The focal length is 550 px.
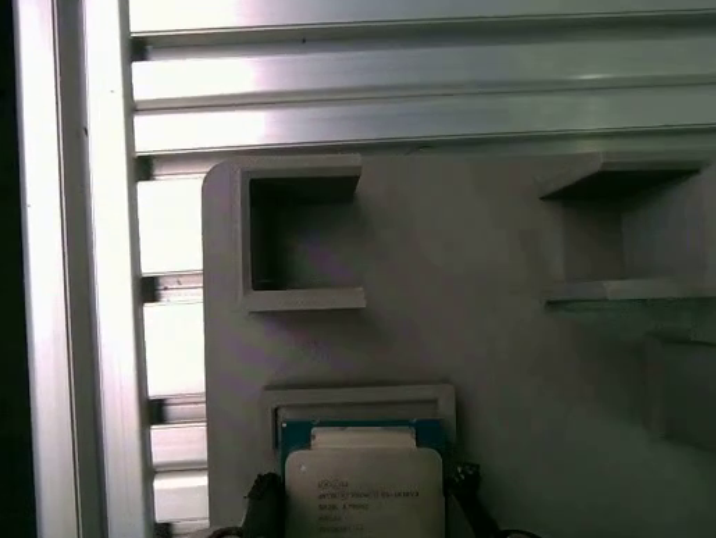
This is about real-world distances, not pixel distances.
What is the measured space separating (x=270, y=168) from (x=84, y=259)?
82 mm

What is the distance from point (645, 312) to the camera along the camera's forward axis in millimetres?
183

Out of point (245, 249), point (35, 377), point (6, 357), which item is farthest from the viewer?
point (6, 357)

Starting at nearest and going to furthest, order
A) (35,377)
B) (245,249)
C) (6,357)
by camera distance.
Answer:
(245,249) → (35,377) → (6,357)

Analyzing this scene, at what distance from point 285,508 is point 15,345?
3.364 feet

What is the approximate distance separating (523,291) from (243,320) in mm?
90

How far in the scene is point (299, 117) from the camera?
18.4 centimetres

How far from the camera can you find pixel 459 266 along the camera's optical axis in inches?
7.06

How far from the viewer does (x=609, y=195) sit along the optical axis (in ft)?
0.58

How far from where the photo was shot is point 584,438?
17.9 centimetres

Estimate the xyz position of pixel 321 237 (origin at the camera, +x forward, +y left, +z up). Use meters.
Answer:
(0.177, 0.012, 0.010)

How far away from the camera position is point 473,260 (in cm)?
18.0

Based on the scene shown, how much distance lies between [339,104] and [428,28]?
4.1cm

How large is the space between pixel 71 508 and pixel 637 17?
0.824ft

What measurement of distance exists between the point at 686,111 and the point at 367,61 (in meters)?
0.11

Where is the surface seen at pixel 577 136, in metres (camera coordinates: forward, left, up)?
(0.192, -0.075, 0.045)

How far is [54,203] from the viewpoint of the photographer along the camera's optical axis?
17.4 cm

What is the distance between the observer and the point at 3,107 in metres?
0.98

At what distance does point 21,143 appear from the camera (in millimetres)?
175

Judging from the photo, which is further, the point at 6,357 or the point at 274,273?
the point at 6,357

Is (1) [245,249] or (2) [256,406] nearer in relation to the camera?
(1) [245,249]

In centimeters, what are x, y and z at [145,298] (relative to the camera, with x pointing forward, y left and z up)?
(17.9, 7.1, -1.0)

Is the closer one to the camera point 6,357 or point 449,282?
point 449,282
